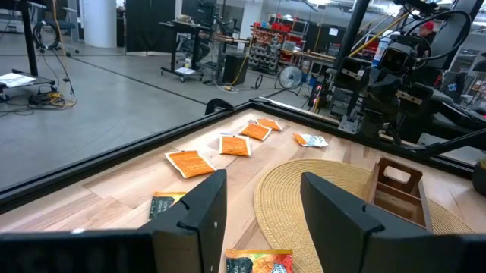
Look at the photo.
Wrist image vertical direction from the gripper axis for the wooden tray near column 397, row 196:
Down
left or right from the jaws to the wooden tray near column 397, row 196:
Right
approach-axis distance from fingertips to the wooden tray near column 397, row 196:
189 mm
